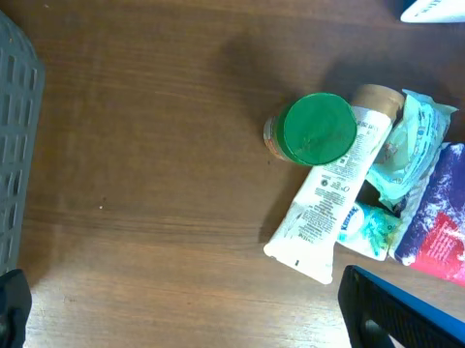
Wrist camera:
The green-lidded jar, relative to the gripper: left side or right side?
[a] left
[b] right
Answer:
b
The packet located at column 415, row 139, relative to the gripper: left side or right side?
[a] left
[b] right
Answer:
b
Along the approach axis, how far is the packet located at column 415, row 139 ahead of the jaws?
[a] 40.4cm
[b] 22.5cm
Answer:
b
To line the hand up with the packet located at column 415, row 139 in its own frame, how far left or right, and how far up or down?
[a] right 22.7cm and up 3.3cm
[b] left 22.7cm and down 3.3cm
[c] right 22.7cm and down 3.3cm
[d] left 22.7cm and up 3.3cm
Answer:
c
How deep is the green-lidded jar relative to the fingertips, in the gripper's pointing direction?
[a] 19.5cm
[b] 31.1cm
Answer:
a
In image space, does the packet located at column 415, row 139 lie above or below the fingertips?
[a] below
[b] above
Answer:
b
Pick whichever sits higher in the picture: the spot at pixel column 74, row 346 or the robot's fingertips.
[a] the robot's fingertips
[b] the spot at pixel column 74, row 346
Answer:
a
